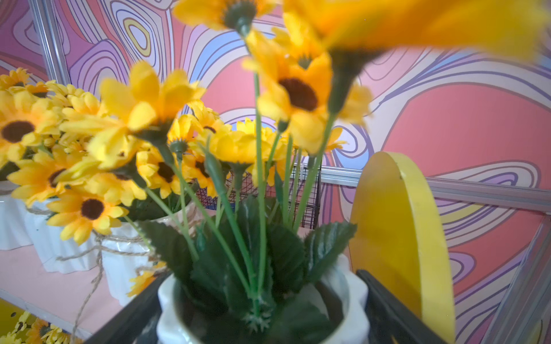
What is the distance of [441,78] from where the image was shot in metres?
0.361

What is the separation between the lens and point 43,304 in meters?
0.176

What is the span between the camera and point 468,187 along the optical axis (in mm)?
382

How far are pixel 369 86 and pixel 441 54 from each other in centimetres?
12.5

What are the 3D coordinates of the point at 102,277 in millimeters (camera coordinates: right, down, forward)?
(-174, 104, 204)

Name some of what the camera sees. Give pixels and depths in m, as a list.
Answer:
- rounded yellow side panel [399, 226]: 0.113 m

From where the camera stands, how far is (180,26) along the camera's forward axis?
1.584 feet

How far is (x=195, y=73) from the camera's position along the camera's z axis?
50.6 cm

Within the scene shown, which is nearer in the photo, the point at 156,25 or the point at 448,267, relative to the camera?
the point at 448,267

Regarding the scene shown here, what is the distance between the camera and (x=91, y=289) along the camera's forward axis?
189 millimetres

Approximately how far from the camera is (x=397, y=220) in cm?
11.7

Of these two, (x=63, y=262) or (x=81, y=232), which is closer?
(x=81, y=232)

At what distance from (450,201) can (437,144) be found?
0.380 feet

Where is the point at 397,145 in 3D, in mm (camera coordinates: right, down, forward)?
(279, -52, 407)

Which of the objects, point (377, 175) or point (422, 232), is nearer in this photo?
point (422, 232)

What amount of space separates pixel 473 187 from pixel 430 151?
10.0 centimetres

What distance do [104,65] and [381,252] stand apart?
78.3cm

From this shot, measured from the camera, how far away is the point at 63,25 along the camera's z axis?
563mm
